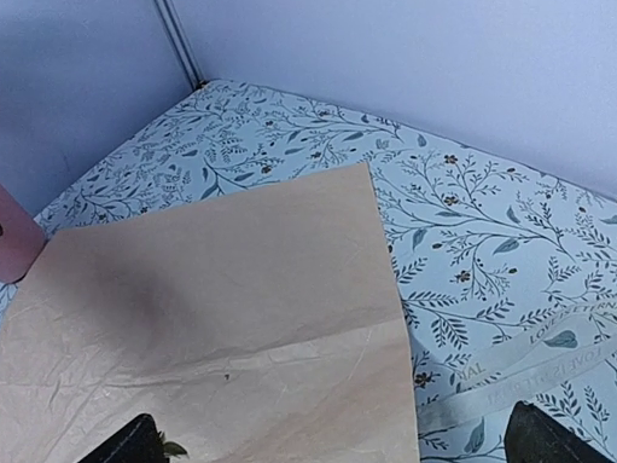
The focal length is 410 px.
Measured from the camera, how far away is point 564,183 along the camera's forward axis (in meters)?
0.421

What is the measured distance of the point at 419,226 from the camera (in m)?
0.439

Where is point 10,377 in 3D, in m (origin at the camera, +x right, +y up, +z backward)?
(-0.374, -0.181, -0.400)

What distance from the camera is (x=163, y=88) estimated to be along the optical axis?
87.6cm

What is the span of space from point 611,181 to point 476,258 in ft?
0.681

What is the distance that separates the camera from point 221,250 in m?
0.493

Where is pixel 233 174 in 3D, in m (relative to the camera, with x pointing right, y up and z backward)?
(-0.110, 0.083, -0.597)

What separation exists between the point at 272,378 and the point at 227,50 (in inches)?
26.05

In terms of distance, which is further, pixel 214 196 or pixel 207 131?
pixel 207 131

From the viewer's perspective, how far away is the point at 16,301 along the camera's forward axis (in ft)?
1.577

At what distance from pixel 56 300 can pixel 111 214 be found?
0.185 meters

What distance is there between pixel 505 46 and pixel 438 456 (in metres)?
0.414

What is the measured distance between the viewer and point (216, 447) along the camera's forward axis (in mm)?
318

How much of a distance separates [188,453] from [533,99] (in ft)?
1.678

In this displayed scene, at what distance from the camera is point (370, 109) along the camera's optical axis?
0.616 meters

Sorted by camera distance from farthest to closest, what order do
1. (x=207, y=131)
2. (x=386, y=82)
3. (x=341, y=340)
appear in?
(x=207, y=131), (x=386, y=82), (x=341, y=340)

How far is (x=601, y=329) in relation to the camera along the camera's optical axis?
11.73 inches

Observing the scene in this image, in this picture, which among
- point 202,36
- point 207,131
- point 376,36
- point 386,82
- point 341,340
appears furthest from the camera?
point 202,36

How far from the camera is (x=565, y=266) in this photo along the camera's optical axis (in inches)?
13.85

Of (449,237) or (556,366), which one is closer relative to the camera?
(556,366)

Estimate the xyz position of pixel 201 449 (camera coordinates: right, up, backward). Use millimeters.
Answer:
(-96, -190, -320)

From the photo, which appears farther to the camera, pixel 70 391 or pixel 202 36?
pixel 202 36

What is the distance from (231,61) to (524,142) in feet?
1.951
